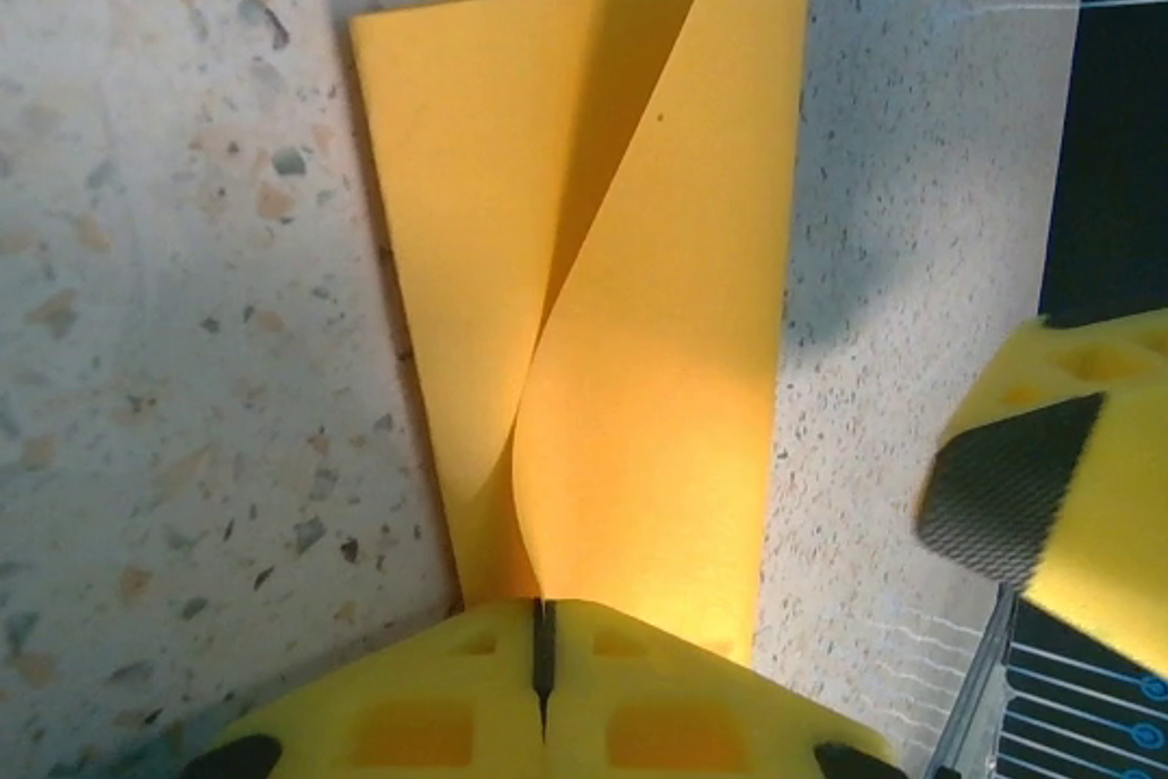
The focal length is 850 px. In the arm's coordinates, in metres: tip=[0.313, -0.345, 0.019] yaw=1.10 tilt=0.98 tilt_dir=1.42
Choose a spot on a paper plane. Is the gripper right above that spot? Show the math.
Paper plane: at (654, 339)
Where the gripper would land: (491, 625)
Offset right in the picture: about 0.019 m
Offset up in the picture: about 0.031 m
Picture right, in the arm's axes = (cos(yaw), sin(yaw)) = (cos(1.10), sin(1.10)) = (0.454, 0.891)
Picture up, in the arm's axes = (-sin(yaw), cos(yaw)) = (-0.891, 0.454)
Move = offset right * picture right + offset up * picture up = 0.019 * (0.454, 0.891) + 0.031 * (-0.891, 0.454) = (-0.019, 0.031) m
Goal = tip + move = (0.313, -0.345) + (-0.019, 0.031) = (0.294, -0.314) m
Length of the move = sqrt((-0.019)^2 + 0.031^2) = 0.036 m
Lined up (within 0.02 m)? 0.036 >= 0.02, so no
